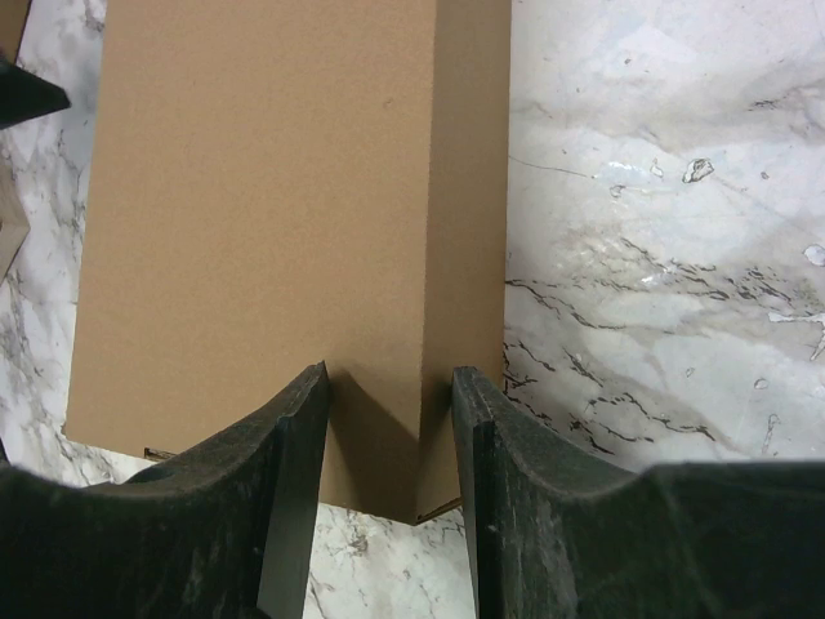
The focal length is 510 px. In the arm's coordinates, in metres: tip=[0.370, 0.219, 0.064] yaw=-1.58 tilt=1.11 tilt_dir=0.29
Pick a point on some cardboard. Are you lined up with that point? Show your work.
Cardboard: at (299, 190)
Where the gripper would land if lowered straight down: (391, 374)
Gap right in the picture: about -0.029 m
Gap up in the picture: about 0.059 m
Picture right, in the arm's axes = (cos(yaw), sin(yaw)) = (cos(-1.58), sin(-1.58)) = (-0.009, -1.000)
Picture up, in the arm's axes = (-sin(yaw), cos(yaw)) = (1.000, -0.009)
Move = gap right * picture right + gap up * picture up = -0.029 * (-0.009, -1.000) + 0.059 * (1.000, -0.009) = (0.059, 0.028) m
Target = tip + move = (0.370, 0.219) + (0.059, 0.028) = (0.429, 0.247) m
Length of the move = sqrt(0.059^2 + 0.028^2) = 0.065 m
Lined up (within 0.02 m)? 0.065 >= 0.02, so no
